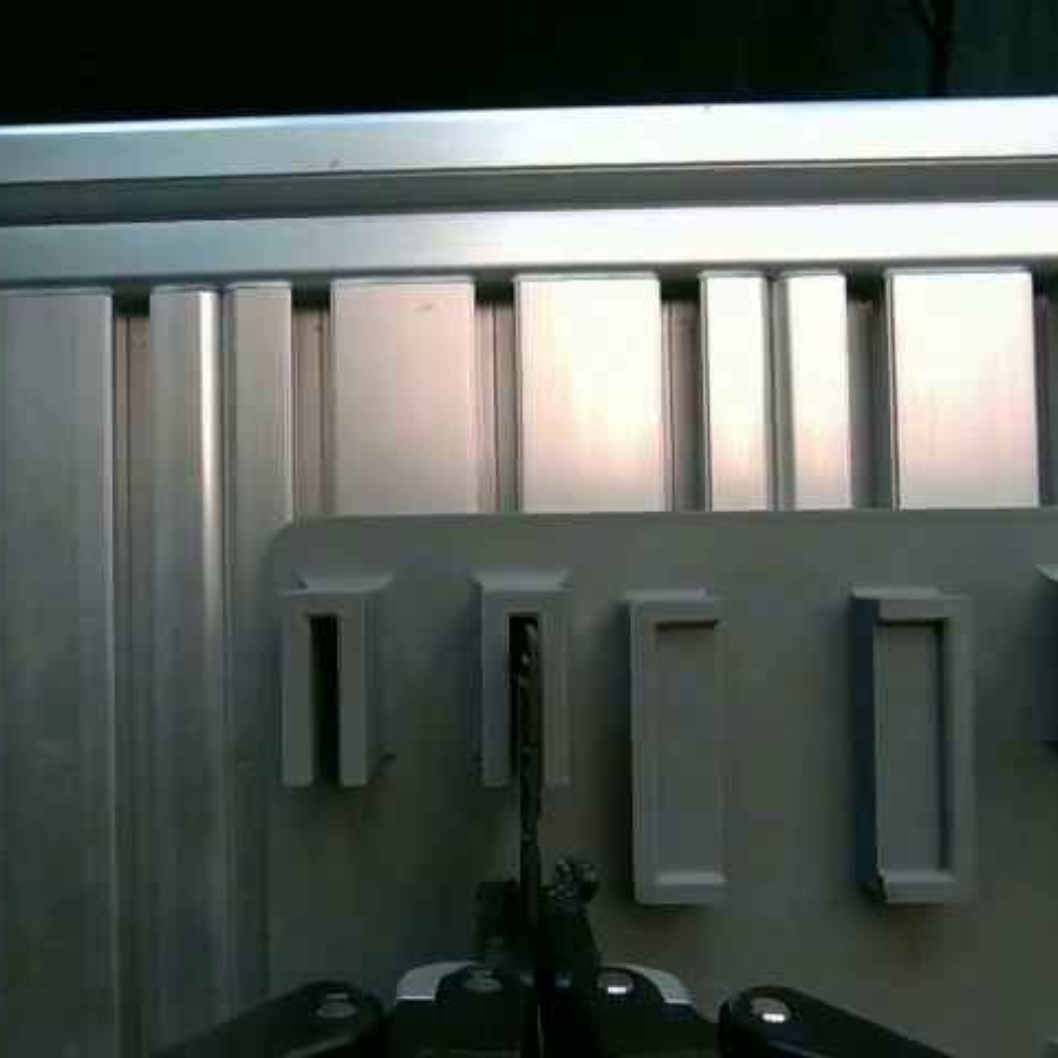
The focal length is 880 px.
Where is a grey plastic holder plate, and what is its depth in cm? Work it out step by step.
Location: (812, 704)
Endpoints: (719, 514), (719, 1001)
Span in pixels = 1001 - 514 = 487 px
Physical span ≈ 10.0 cm
Distance = focal length × physical span / span in pixels = 880 × 10.0 / 487 = 18.1 cm
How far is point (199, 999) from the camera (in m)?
0.186
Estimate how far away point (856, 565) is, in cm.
17.8
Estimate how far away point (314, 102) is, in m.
1.019
